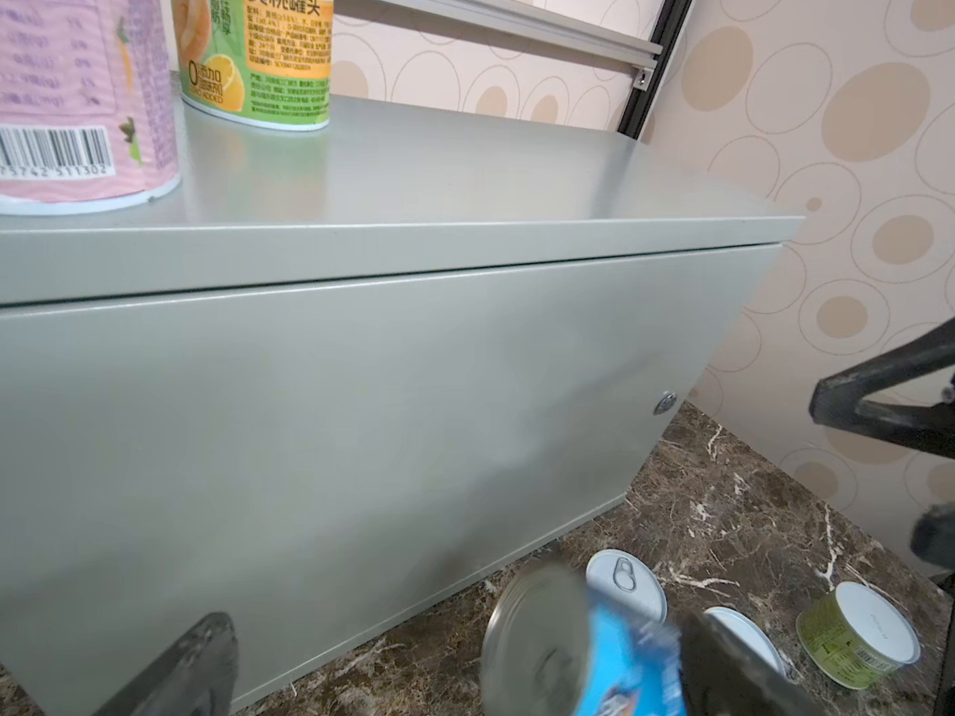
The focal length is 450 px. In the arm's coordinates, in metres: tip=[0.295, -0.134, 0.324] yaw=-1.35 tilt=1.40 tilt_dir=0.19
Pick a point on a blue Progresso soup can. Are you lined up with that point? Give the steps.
Blue Progresso soup can: pixel (579, 675)
Going straight down, the gripper lands: below the image
Gap right in the image ~ 0.078 m
Gap up in the image ~ 0.042 m
Image right, in the arm's axes = (cos(yaw), sin(yaw)) = (cos(-1.35), sin(-1.35)) = (0.219, -0.976)
Image up, in the arm's axes = (-sin(yaw), cos(yaw)) = (0.976, 0.219)
Move = gap right * image right + gap up * image up = 0.078 * (0.219, -0.976) + 0.042 * (0.976, 0.219) = (0.058, -0.067) m
Target = tip + move = (0.295, -0.134) + (0.058, -0.067) = (0.353, -0.201) m
Length of the move = sqrt(0.058**2 + (-0.067)**2) = 0.089 m
Lined up (within 0.02 m)? 0.089 >= 0.02, so no
